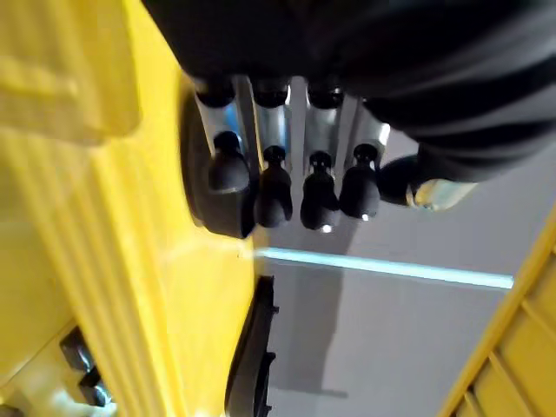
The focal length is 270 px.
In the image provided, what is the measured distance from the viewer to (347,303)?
3.449ft

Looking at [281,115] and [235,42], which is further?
[281,115]

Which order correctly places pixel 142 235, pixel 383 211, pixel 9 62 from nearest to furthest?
pixel 9 62
pixel 142 235
pixel 383 211

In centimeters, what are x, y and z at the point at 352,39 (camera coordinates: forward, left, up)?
(5.1, -1.3, 3.5)

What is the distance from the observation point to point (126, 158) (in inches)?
4.86

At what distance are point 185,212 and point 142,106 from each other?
77mm

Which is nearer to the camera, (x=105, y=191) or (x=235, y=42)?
(x=235, y=42)

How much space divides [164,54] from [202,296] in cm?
18.2

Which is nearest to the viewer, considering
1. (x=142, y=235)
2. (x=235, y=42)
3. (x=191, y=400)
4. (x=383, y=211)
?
(x=235, y=42)

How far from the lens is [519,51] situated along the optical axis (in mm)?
42

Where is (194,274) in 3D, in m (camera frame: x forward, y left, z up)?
(0.215, 0.072, -0.039)

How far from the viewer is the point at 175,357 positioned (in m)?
0.198

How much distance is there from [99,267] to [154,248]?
27 millimetres

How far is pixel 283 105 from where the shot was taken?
11.8 centimetres

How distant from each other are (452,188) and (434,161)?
0.040 feet

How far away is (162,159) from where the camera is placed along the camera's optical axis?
15.1 centimetres

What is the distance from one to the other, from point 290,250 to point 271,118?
0.873 m

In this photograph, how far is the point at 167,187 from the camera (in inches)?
6.25

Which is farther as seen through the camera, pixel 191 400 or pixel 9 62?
pixel 191 400

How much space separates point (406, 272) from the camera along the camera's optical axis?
943 mm

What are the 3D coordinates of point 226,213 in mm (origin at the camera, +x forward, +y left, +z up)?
(190, 41, 9)

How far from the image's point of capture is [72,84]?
10.2 centimetres
